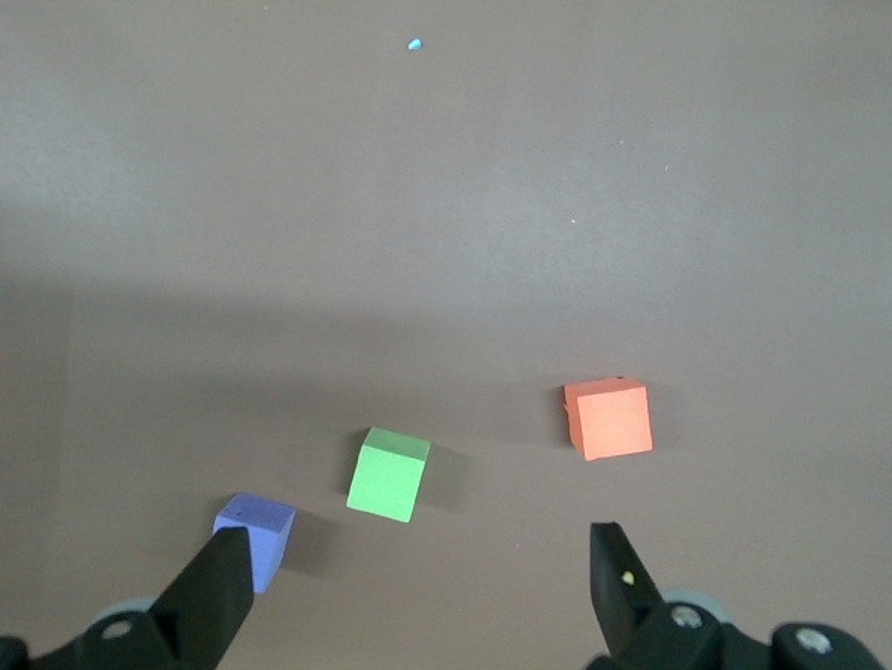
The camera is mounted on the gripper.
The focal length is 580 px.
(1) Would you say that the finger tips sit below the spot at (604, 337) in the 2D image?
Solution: yes
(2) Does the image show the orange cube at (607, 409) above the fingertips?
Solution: yes
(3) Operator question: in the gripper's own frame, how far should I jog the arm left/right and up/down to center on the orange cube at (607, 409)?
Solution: 144 millimeters to the right; 57 millimeters down
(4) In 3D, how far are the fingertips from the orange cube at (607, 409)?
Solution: about 372 millimeters
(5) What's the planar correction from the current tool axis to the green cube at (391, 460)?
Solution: 47 millimeters to the left; 103 millimeters down
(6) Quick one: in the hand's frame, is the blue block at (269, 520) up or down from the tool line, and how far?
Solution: 168 millimeters down
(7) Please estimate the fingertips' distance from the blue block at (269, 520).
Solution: about 427 millimeters
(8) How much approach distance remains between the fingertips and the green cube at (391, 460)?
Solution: about 339 millimeters
